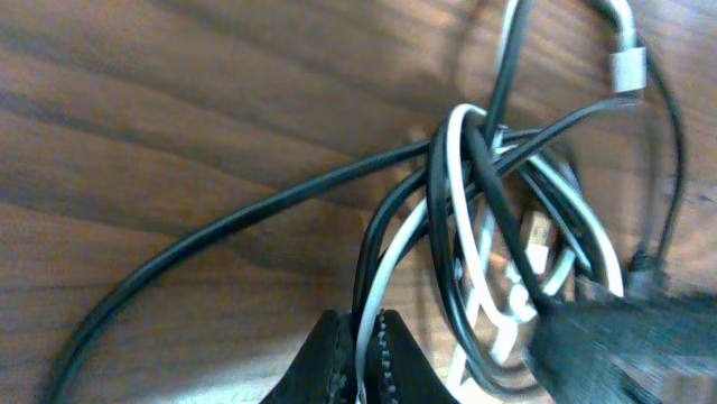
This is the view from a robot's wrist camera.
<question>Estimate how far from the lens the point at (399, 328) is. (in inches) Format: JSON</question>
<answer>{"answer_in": 3.2}</answer>
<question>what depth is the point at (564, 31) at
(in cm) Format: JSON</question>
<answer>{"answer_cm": 14.0}</answer>
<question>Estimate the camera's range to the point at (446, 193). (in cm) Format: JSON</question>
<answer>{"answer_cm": 10.5}</answer>
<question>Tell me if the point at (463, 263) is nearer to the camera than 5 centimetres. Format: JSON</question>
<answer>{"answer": false}</answer>
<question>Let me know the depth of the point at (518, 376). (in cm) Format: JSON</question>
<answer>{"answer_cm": 14.0}</answer>
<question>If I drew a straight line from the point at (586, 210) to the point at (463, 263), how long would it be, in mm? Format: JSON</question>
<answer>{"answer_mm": 64}</answer>
